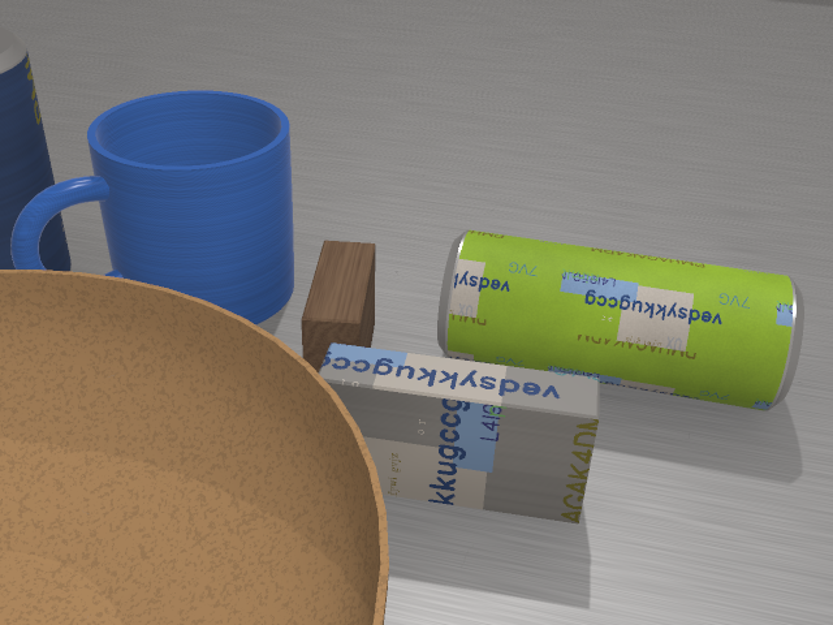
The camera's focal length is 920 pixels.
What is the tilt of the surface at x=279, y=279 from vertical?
1°
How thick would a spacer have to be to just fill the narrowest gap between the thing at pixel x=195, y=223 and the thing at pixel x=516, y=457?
8.4 cm
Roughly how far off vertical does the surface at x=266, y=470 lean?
53°
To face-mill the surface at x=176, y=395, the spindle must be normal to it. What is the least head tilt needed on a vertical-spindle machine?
49°
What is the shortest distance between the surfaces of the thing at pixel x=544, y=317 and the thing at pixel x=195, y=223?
7.4 cm
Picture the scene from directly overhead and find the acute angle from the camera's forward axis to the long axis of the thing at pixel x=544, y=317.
78°
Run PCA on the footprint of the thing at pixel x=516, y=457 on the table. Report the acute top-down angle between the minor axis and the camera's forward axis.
10°
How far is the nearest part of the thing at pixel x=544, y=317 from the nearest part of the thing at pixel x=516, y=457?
4.2 cm
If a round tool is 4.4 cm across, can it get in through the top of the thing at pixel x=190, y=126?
yes
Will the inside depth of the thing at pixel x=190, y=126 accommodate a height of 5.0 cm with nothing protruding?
yes
